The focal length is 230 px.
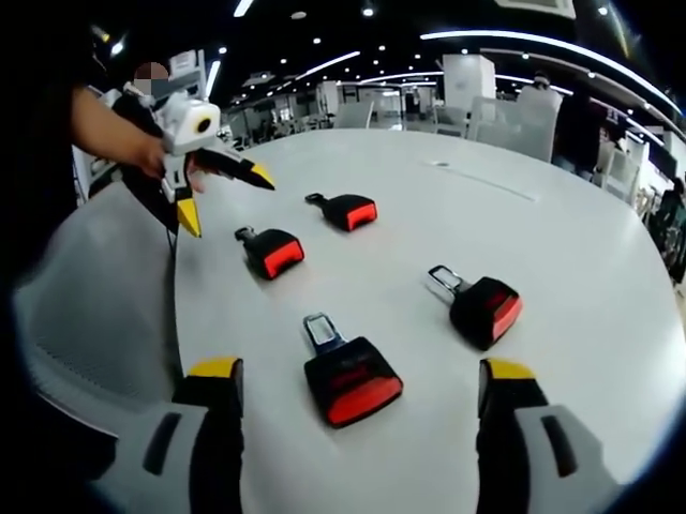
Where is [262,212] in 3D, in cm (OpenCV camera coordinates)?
(-16.0, -9.2, 37.8)

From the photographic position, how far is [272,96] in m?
4.96

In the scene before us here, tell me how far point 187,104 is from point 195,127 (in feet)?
0.13

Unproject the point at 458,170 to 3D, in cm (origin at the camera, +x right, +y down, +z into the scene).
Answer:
(25.9, -22.5, 47.3)

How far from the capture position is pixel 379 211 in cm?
32.7

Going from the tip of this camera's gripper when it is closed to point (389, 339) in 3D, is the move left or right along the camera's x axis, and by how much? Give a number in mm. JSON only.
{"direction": "right", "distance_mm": 25}

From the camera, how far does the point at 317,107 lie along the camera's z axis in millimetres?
5307

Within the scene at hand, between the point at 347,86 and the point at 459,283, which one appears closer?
the point at 459,283

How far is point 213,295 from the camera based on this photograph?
21.9 centimetres

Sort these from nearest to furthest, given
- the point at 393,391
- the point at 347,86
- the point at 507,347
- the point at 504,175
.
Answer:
the point at 393,391 < the point at 507,347 < the point at 504,175 < the point at 347,86

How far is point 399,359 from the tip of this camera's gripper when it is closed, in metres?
0.04

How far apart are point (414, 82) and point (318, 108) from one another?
9.200 feet

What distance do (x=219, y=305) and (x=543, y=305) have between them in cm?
32.8

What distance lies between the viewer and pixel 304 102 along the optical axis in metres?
5.21

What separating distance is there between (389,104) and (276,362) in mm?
6750

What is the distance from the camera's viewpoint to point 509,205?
1.059ft

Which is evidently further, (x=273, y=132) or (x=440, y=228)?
(x=273, y=132)

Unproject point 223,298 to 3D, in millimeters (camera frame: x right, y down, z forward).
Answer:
(-137, 37, 214)

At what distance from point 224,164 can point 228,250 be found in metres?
0.12

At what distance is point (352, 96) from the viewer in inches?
204.76

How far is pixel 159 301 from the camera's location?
8.54 inches

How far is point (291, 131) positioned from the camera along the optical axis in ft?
16.86

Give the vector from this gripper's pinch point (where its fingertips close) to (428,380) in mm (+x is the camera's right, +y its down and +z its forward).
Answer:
(48, 17, 7)

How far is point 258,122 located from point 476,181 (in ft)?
22.32

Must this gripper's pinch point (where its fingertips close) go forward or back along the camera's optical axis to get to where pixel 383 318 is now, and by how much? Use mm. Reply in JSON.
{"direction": "forward", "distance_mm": 54}

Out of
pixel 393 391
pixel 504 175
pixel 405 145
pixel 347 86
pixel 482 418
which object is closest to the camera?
pixel 482 418

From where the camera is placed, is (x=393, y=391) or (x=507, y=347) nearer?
(x=393, y=391)
